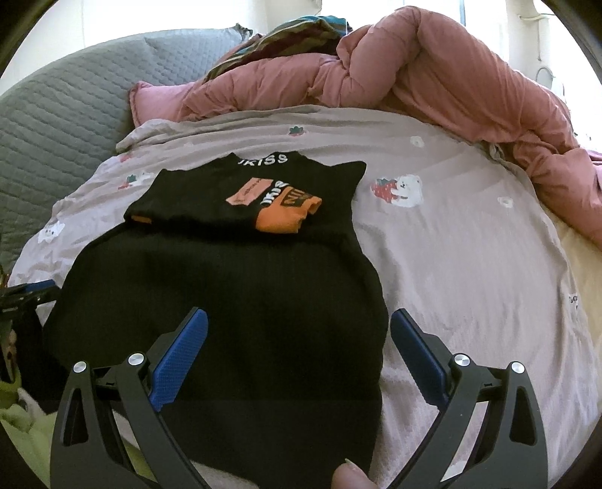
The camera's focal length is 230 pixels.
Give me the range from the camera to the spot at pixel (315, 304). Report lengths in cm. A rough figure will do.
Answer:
About 17 centimeters
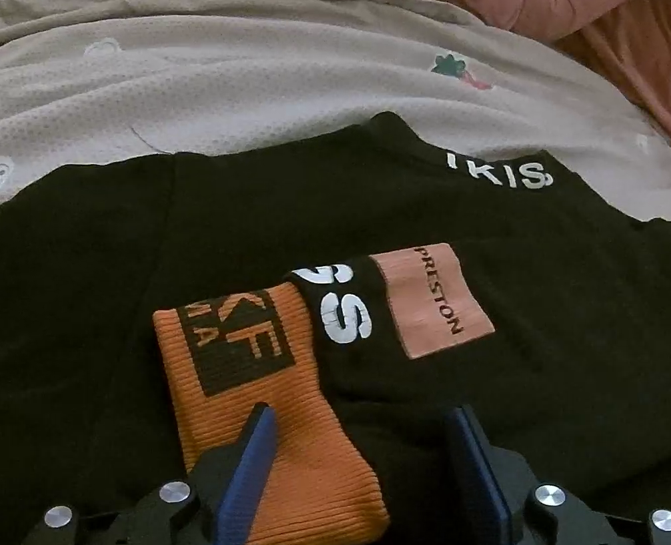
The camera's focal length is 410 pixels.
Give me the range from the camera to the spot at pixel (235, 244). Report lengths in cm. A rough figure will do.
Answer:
About 15 centimeters
